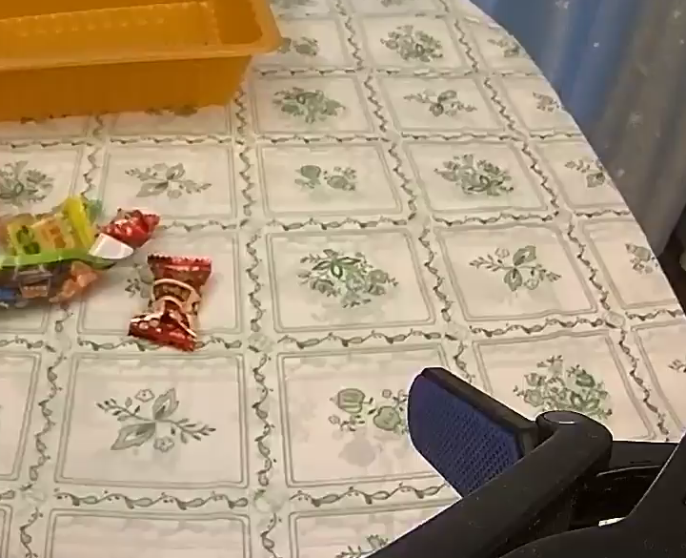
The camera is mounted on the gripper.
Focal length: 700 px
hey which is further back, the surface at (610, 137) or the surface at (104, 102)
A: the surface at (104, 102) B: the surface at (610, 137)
B: the surface at (610, 137)
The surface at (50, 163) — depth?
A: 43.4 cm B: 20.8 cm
A: 43.4 cm
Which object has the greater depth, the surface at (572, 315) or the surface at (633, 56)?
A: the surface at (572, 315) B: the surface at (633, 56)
B: the surface at (633, 56)
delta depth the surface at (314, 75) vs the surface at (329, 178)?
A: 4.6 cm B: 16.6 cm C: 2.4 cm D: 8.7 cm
D: 8.7 cm
